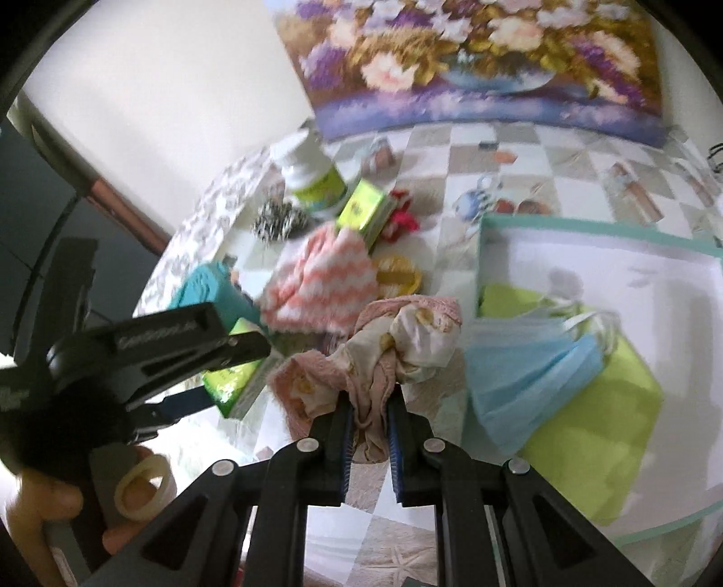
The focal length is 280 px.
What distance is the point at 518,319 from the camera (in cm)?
14.6

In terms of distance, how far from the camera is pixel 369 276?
203 millimetres

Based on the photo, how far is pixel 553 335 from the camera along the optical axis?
0.139 metres

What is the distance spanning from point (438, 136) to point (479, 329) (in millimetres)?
317

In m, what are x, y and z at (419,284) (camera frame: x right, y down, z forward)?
(0.045, -0.028, 0.229)

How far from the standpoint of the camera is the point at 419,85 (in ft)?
0.961

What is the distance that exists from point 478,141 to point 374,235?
206 millimetres

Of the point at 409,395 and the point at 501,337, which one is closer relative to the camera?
the point at 501,337

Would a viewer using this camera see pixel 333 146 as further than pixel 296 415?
Yes

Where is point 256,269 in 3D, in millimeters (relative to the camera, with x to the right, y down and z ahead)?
(-136, -60, 323)

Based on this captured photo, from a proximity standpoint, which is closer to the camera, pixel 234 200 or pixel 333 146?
pixel 333 146

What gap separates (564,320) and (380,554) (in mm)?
203

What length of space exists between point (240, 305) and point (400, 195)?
17.7cm

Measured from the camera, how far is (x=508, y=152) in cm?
25.6

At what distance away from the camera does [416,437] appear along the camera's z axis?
3.33 inches

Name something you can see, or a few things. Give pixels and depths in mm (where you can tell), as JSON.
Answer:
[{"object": "green label", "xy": [312, 176], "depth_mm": 259}, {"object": "floral painting", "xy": [475, 59]}, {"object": "green cloth", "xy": [601, 434]}, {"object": "steel scouring ball", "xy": [278, 221], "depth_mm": 305}, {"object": "blue face mask", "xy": [533, 375], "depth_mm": 125}]

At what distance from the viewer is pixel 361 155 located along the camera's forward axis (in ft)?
1.174

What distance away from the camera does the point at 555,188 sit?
0.214 meters
